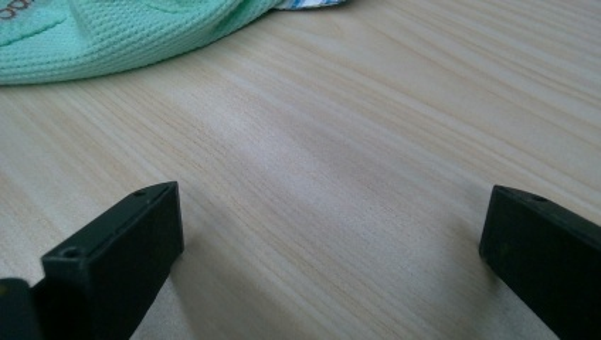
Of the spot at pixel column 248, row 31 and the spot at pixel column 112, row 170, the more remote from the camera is the spot at pixel column 248, row 31.
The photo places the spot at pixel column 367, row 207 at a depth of 4.1 inches.
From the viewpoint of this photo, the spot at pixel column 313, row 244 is 3.9 inches away.
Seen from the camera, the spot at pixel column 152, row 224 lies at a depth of 2.6 inches.
